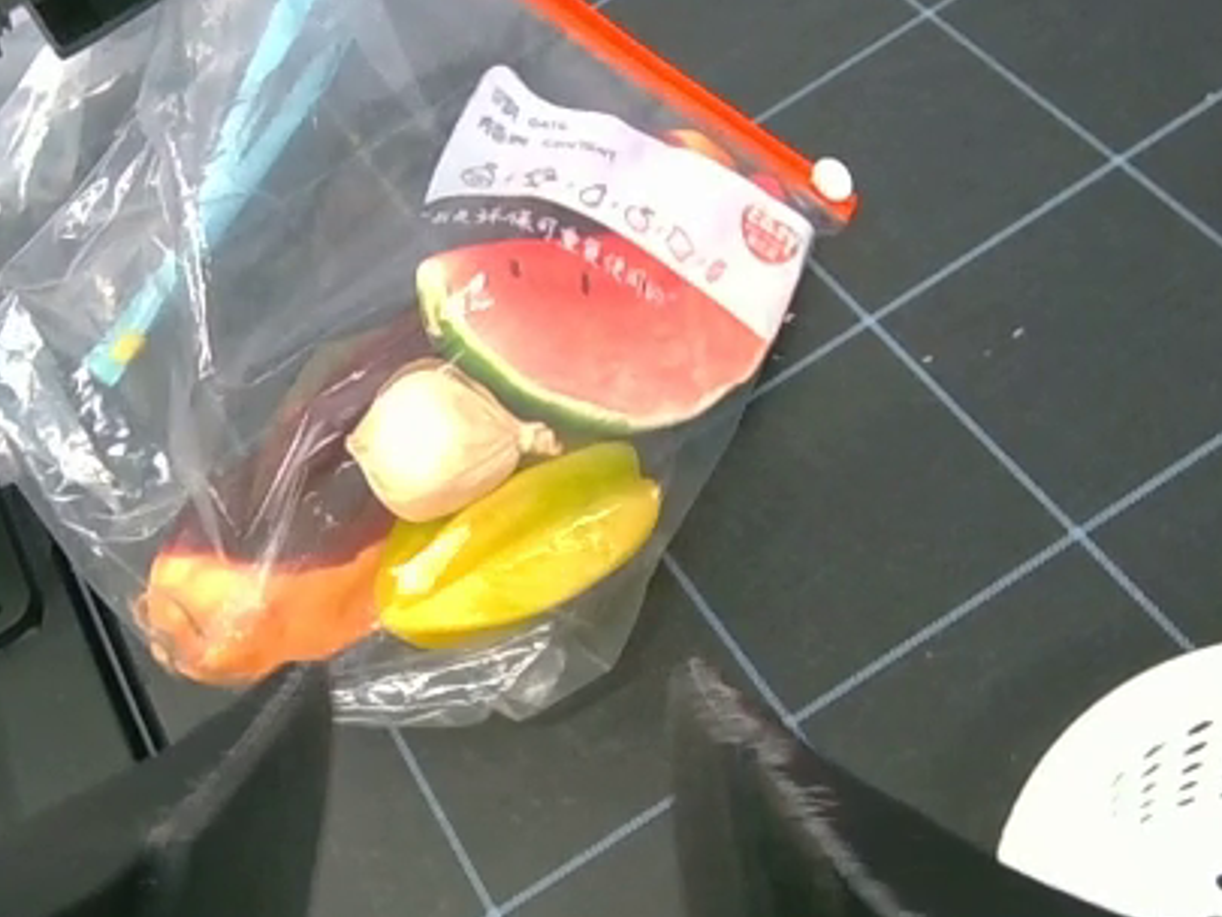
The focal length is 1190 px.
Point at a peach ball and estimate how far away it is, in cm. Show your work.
Pixel: (439, 441)
Edge pixels: (365, 481), (496, 401)
Size in the image = √((496 - 365)² + (481 - 401)²) = 153 px
Physical size ≈ 4.4 cm
Depth = focal length · physical size / size in the image = 1190 · 4.4 / 153 = 34.2 cm
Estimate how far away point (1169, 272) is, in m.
0.39
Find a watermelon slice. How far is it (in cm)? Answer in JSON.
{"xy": [589, 342], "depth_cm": 35.1}
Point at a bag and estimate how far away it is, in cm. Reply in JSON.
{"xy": [242, 221], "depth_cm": 33.7}
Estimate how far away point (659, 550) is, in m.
0.39
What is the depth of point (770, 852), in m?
0.09
